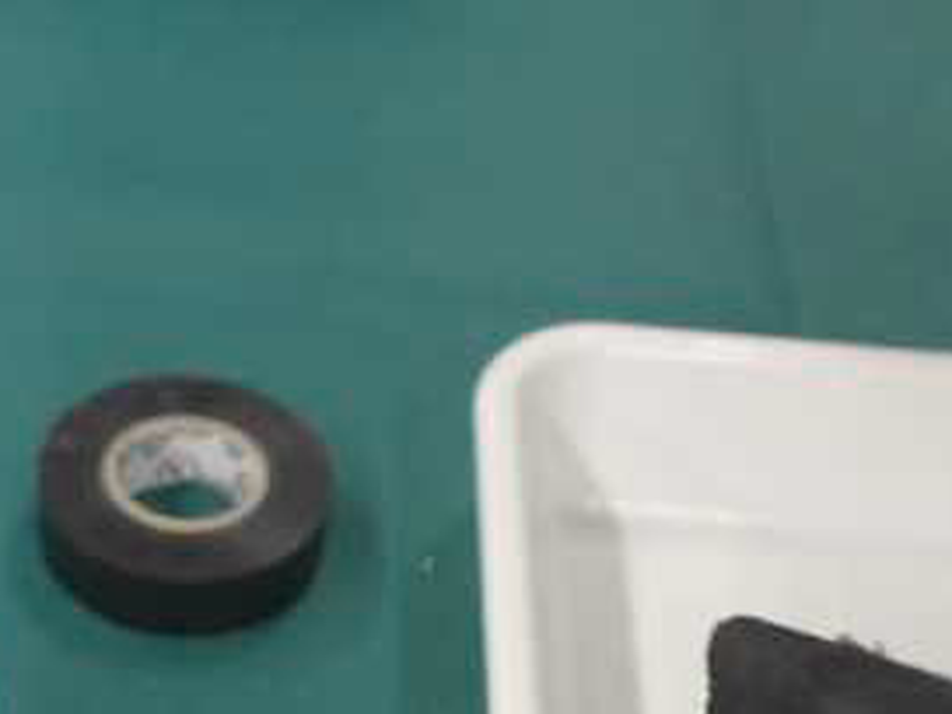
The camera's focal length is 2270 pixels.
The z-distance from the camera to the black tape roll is 520 mm.
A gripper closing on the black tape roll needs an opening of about 63 mm.
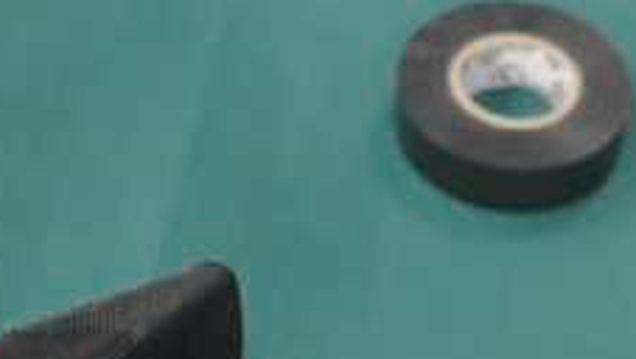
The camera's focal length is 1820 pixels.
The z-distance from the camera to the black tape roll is 481 mm.
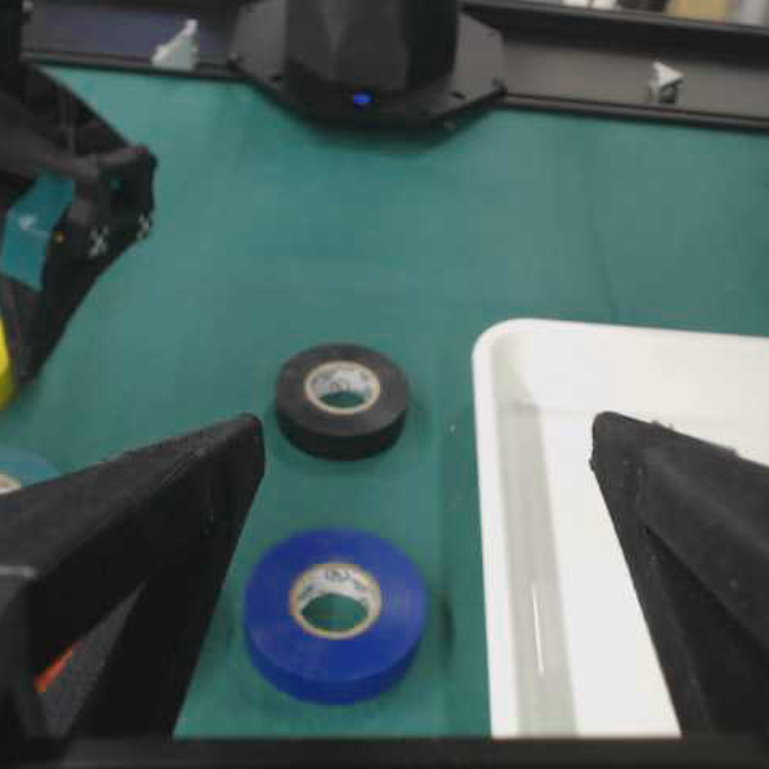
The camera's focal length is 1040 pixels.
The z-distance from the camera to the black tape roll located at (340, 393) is 527 mm.
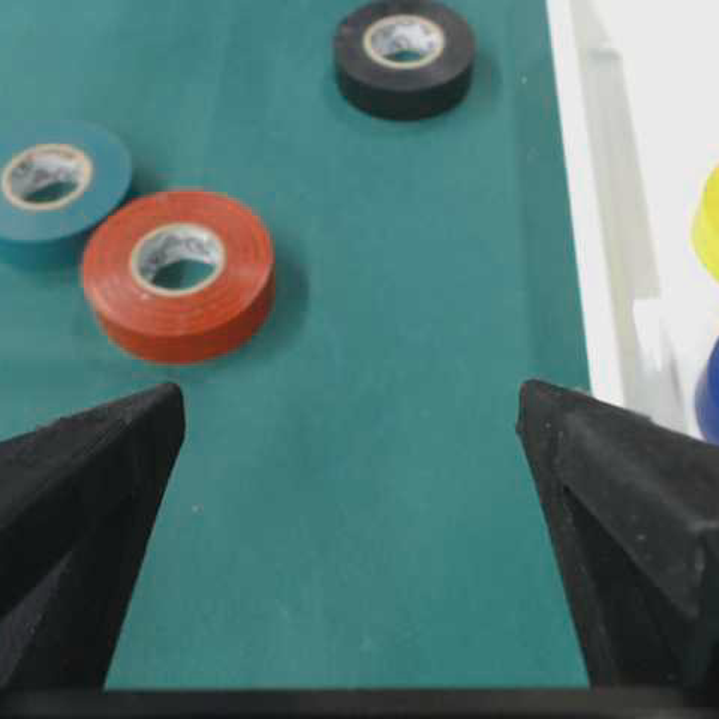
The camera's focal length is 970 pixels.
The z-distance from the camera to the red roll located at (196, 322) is 355 mm.
